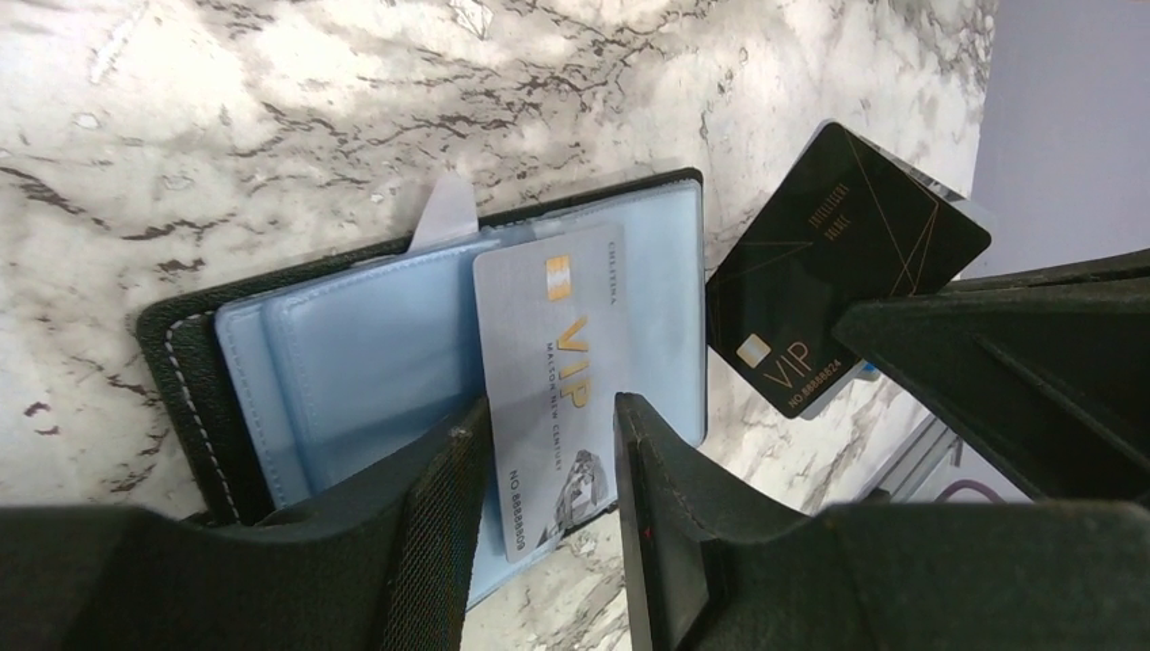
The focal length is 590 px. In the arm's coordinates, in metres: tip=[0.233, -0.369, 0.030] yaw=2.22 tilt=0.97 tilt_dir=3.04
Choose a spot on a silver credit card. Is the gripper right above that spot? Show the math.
Silver credit card: at (556, 360)
Where the gripper would land: (531, 398)
Error right in the image ≈ 0.008 m
Error up in the image ≈ 0.009 m
Image right, in the arm's axes = (cos(yaw), sin(yaw)) = (cos(2.22), sin(2.22)) = (-0.605, 0.797)
Image up, in the arm's axes = (-sin(yaw), cos(yaw)) = (-0.797, -0.605)
Move = error right · image right + error up · image up = 0.008 · (-0.605, 0.797) + 0.009 · (-0.797, -0.605) = (-0.012, 0.001) m
Goal = tip + move = (0.233, -0.369) + (-0.012, 0.001) = (0.221, -0.368) m
Distance to move = √((-0.012)² + 0.001²) = 0.012 m
Lined up (within 0.02 m)? 0.012 < 0.02, so yes
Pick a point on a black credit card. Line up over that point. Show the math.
Black credit card: at (841, 258)
Where the gripper would land: (531, 398)
Error right in the image ≈ 0.082 m
Error up in the image ≈ 0.035 m
Image right, in the arm's axes = (cos(yaw), sin(yaw)) = (cos(2.22), sin(2.22)) = (-0.605, 0.797)
Image up, in the arm's axes = (-sin(yaw), cos(yaw)) = (-0.797, -0.605)
Move = error right · image right + error up · image up = 0.082 · (-0.605, 0.797) + 0.035 · (-0.797, -0.605) = (-0.078, 0.044) m
Goal = tip + move = (0.233, -0.369) + (-0.078, 0.044) = (0.155, -0.325) m
Distance to move = √((-0.078)² + 0.044²) = 0.090 m
Already lined up (within 0.02 m)? 0.090 ≥ 0.02, so no
